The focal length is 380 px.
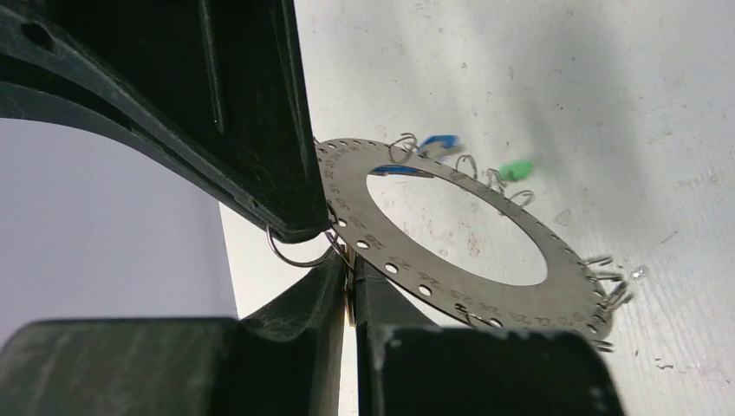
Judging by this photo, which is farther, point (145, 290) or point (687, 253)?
point (145, 290)

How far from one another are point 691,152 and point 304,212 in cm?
25.4

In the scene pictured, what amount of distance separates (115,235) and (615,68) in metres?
0.663

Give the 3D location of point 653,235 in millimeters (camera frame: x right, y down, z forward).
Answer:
(190, 15, 244)

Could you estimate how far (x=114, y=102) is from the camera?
0.097 meters

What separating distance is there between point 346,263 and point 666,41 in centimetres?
25.3

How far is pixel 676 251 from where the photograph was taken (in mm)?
236

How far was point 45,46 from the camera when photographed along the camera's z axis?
0.089 metres

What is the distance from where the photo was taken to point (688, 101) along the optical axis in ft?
0.746

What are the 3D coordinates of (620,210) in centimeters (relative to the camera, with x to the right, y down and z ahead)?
(17.6, -0.2, 25.6)

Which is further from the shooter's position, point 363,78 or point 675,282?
point 363,78

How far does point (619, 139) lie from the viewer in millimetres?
253

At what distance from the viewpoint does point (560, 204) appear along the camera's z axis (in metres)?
0.282

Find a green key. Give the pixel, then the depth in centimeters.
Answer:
(517, 171), 30.2 centimeters

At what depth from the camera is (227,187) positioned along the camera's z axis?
0.101 metres

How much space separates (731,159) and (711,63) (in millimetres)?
58

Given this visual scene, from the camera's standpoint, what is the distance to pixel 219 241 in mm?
683

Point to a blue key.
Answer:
(438, 143)

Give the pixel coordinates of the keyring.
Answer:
(423,272)

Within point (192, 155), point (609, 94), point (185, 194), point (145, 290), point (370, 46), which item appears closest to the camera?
point (192, 155)
